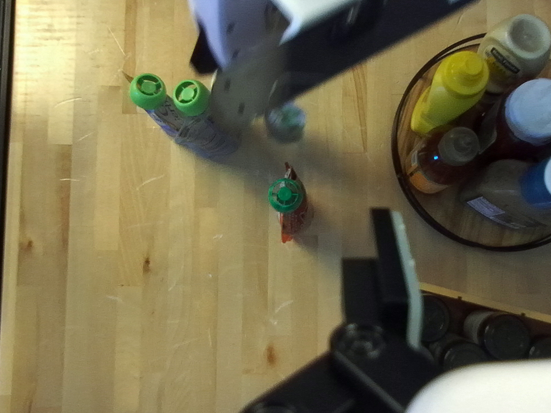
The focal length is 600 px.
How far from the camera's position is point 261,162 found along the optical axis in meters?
0.691

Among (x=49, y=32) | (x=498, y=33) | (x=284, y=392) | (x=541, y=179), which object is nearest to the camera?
(x=284, y=392)

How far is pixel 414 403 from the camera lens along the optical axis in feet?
0.294

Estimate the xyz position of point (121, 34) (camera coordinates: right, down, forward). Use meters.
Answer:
(-0.178, -0.201, 0.718)

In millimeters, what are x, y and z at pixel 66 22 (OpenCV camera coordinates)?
(-242, -215, 725)

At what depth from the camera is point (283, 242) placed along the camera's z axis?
0.679 metres

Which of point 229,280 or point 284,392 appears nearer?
point 284,392

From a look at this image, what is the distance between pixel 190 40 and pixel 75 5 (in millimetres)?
141

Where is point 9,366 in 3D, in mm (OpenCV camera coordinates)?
(-295, 179, 690)

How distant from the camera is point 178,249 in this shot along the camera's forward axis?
2.257 feet

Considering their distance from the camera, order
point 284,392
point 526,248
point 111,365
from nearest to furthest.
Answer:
point 284,392
point 526,248
point 111,365

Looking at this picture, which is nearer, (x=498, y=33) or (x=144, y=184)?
(x=498, y=33)

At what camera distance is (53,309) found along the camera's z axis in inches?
27.25

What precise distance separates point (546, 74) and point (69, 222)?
0.566m

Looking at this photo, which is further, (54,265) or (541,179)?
(54,265)

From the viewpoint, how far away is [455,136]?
0.496m

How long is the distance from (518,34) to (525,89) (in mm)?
56

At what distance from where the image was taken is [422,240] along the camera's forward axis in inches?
26.28

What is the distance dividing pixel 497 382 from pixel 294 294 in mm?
590

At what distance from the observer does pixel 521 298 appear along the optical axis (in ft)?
2.140

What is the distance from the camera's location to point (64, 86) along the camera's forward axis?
71.7cm

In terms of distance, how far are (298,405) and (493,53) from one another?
1.697 feet

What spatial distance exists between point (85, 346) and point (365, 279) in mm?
607
